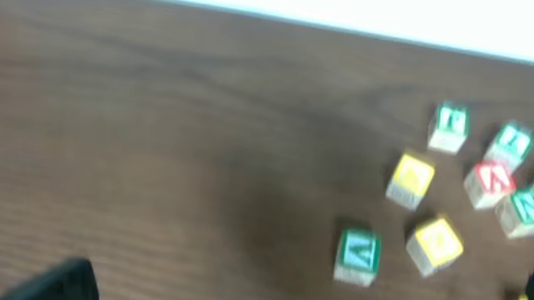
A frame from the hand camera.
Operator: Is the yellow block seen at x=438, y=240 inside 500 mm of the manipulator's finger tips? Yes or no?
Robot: yes
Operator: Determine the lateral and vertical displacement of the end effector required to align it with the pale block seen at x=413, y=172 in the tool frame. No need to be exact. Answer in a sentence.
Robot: It's 91 mm to the right and 137 mm down.
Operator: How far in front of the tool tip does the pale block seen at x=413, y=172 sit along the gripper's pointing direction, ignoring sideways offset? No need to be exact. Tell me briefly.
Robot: Estimated 262 mm.
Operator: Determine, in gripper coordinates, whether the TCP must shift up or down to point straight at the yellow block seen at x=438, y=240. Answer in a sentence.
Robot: Move the gripper down.
